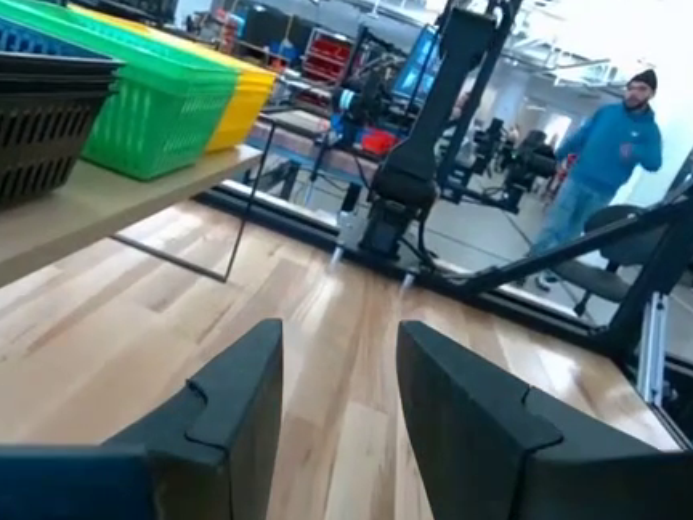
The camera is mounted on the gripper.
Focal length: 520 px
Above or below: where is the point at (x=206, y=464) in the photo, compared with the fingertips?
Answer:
In the photo, the point at (x=206, y=464) is below the fingertips.
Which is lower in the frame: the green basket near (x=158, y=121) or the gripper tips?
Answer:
The gripper tips are lower in the frame.
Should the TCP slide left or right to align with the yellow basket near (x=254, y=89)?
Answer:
That's left.
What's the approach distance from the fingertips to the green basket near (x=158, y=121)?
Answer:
It's 19.2 cm.
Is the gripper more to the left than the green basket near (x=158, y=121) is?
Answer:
nope
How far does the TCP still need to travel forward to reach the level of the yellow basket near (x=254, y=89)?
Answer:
That'd be 35.3 cm.
